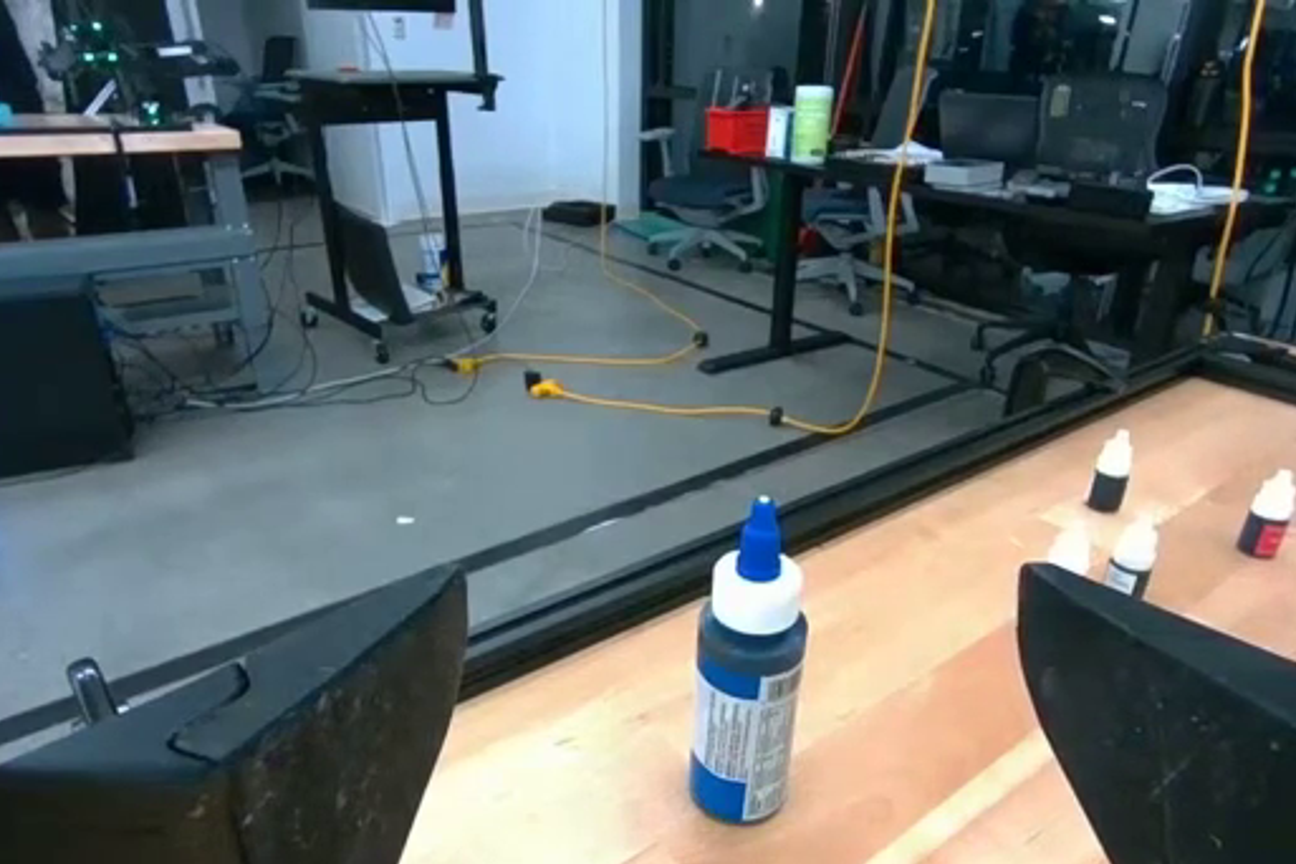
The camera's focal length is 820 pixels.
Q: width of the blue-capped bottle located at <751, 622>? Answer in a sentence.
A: Edge to edge, the blue-capped bottle located at <751, 622> spans 3.2 cm.
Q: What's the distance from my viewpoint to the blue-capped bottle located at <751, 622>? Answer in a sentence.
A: The depth of the blue-capped bottle located at <751, 622> is 24.4 cm.
